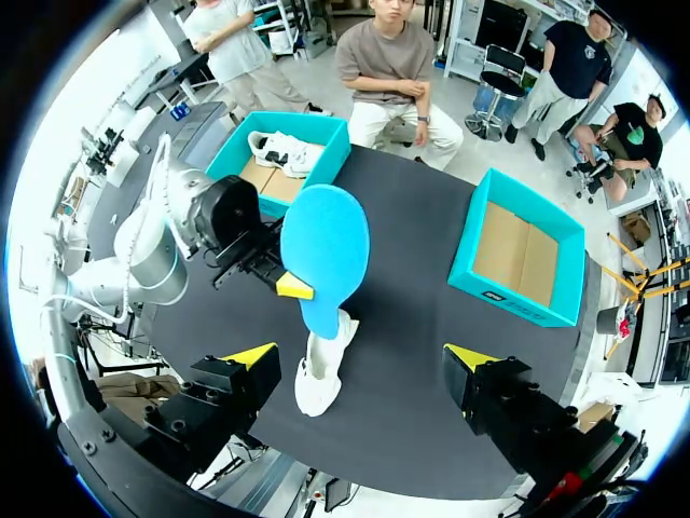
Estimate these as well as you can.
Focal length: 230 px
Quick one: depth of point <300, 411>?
It's about 50.4 centimetres away.
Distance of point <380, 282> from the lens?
Looks like 56.9 centimetres.
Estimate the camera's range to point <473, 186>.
Around 61.2 centimetres.
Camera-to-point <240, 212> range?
About 22.3 centimetres.
